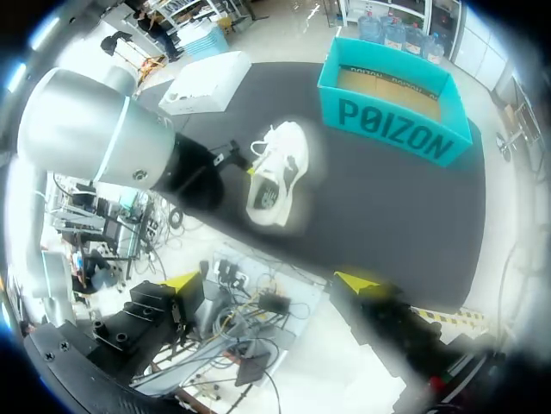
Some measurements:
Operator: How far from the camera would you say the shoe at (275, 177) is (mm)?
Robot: 382
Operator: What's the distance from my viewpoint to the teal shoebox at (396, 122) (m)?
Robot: 0.309
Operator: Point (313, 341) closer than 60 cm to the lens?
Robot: no
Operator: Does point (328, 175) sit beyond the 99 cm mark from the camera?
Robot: no
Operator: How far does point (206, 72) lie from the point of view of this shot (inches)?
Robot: 22.7
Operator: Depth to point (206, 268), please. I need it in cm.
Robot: 134.2
